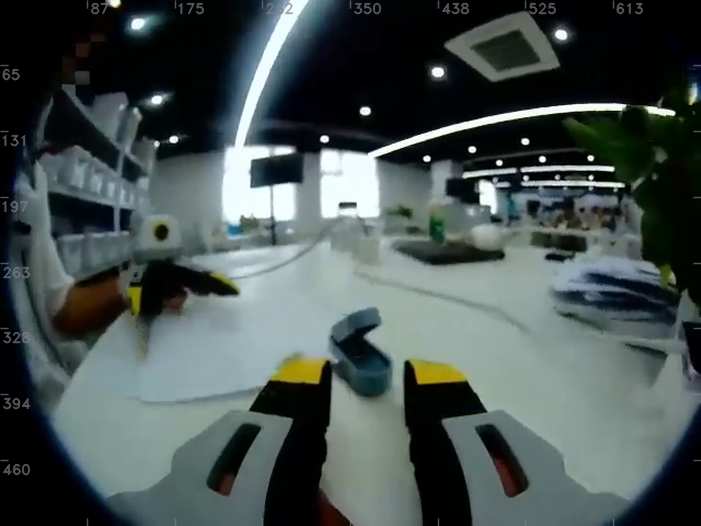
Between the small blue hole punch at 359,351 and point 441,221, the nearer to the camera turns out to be the small blue hole punch at 359,351.
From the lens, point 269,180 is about 2.1 m away.
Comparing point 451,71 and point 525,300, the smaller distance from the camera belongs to point 525,300.
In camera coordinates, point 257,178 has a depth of 2.1 m.
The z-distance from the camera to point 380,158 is 5.4 m.
